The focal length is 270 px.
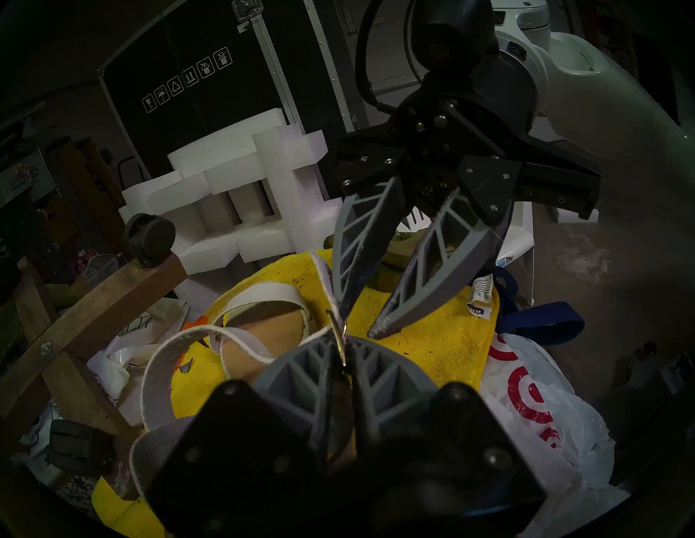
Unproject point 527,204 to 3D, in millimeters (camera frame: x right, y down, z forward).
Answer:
(743, -253, 1005)

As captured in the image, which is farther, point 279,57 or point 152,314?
point 279,57

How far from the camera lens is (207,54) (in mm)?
874

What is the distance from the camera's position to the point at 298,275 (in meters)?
0.318

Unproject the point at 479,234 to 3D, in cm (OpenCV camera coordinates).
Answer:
(6.0, -1.4, 11.4)

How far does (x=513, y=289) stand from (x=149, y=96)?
4.869ft

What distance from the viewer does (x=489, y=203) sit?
114mm

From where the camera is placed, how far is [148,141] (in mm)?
1101

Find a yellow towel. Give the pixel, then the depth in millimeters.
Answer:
(432,338), 214 millimeters

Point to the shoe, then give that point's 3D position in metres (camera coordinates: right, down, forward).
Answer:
[270,292], at (-0.065, 0.022, 0.226)

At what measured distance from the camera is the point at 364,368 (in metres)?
0.091

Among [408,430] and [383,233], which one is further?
[383,233]

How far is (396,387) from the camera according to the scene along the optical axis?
0.288 ft

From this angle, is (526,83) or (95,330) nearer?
(526,83)

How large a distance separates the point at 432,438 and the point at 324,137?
1.131 metres

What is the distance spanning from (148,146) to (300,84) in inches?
31.57

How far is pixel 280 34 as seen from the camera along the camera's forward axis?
0.827 meters

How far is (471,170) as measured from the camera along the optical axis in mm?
129

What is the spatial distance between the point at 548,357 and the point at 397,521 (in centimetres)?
20.9
